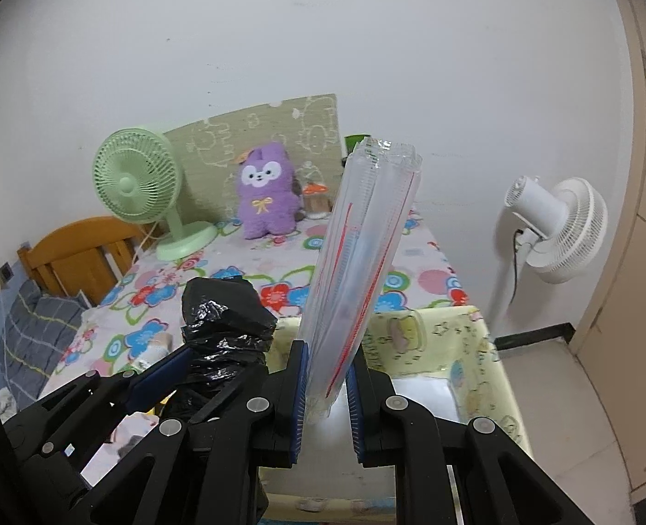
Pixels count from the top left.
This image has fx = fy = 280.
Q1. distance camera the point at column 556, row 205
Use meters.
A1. Maybe 0.491 meters.

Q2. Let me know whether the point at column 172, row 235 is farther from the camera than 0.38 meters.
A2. Yep

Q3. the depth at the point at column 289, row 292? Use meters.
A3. Approximately 0.432 meters.

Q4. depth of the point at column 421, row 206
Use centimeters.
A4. 70.9 centimeters.

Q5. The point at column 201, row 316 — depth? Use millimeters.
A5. Around 131 millimeters.

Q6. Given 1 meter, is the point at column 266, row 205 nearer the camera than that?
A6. Yep

